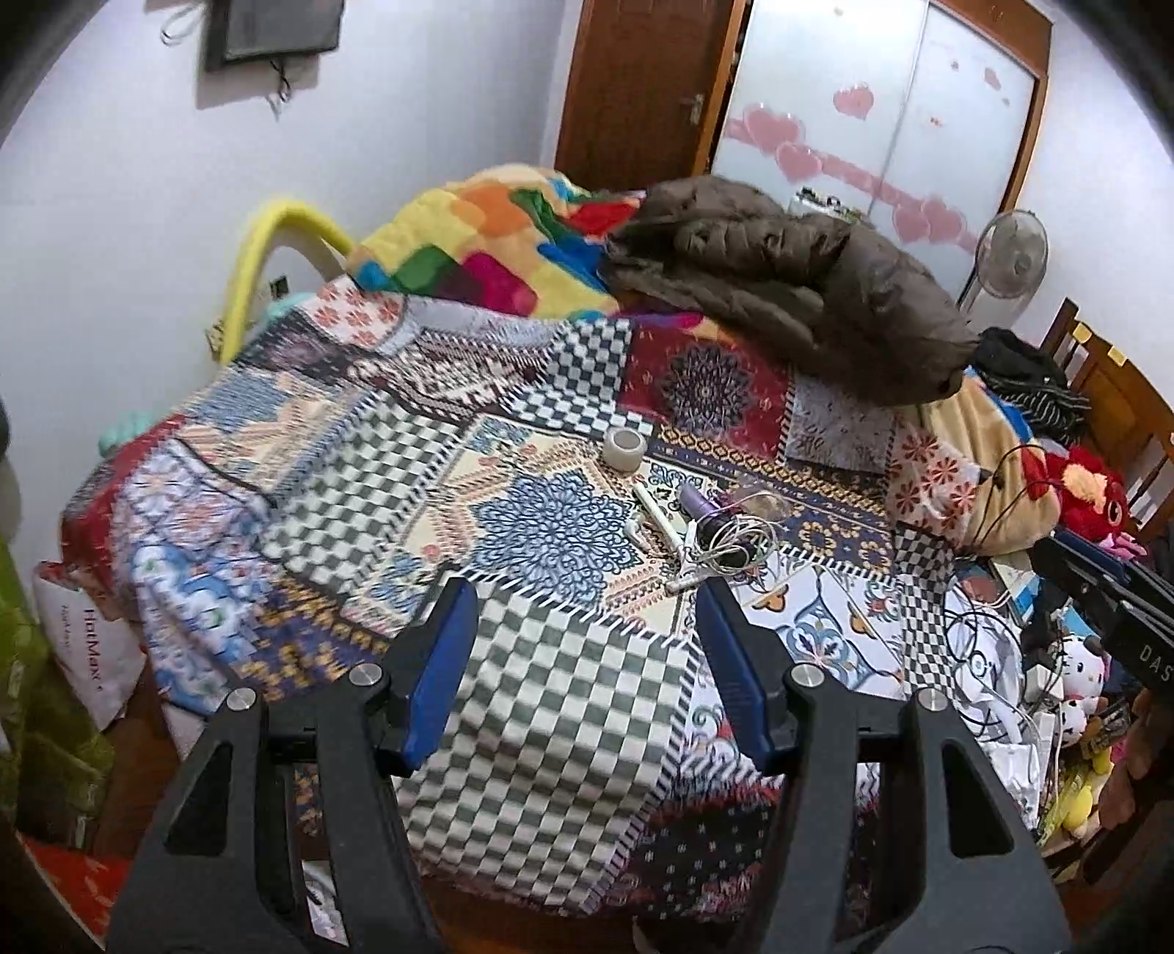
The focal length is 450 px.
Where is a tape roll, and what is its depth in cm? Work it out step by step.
Pixel: (624, 448)
Edges: (615, 471), (630, 428)
Span in the image = √((630 − 615)² + (471 − 428)²) = 46 px
True span ≈ 4.3 cm
Depth = focal length × true span ÷ span in the image = 450 × 4.3 ÷ 46 = 42.1 cm
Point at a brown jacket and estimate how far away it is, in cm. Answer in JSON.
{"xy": [793, 287], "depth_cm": 46.6}
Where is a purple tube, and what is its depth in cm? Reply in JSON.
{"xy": [700, 503], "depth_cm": 37.1}
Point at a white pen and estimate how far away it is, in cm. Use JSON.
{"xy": [660, 517], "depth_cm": 36.8}
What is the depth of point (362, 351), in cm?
54.2
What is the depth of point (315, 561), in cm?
29.9
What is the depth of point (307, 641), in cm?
25.4
